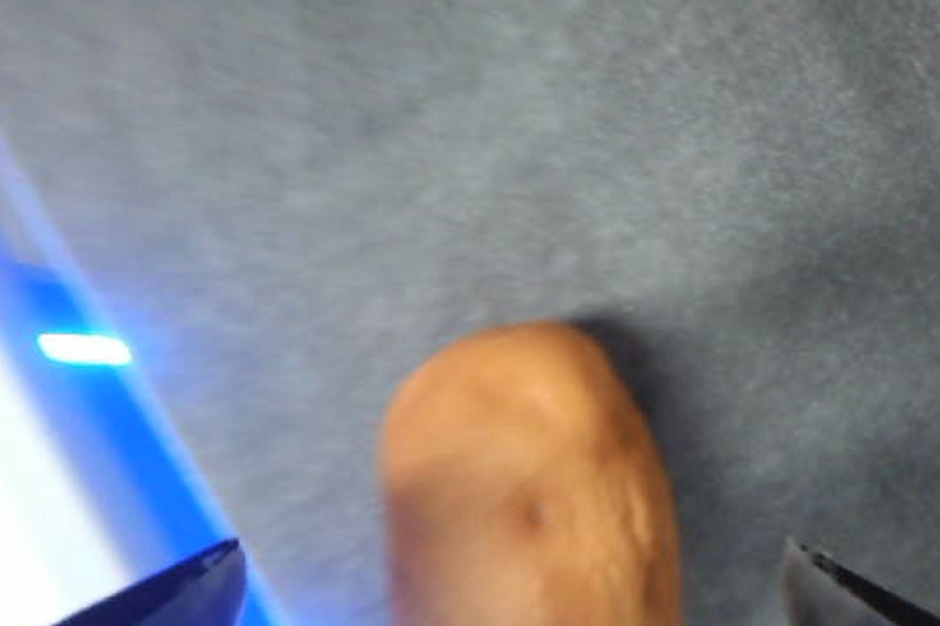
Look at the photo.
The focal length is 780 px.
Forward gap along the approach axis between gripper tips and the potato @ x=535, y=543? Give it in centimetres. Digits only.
0.6

